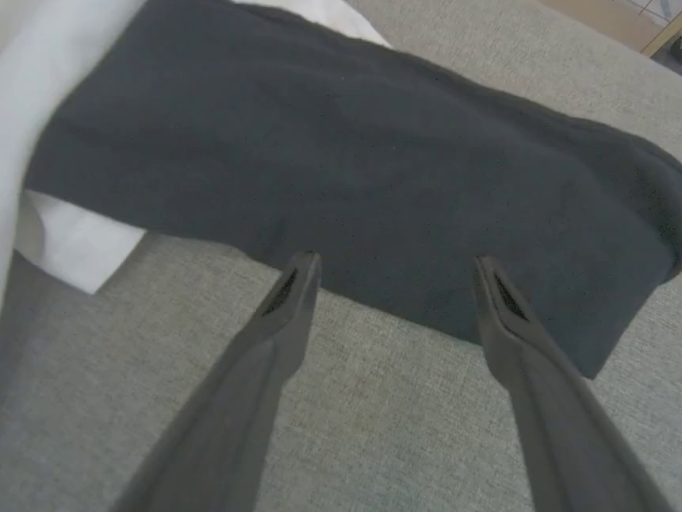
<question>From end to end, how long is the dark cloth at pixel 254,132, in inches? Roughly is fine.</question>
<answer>close to 10 in</answer>
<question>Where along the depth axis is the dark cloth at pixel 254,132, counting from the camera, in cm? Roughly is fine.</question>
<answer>About 16 cm from the camera.</answer>
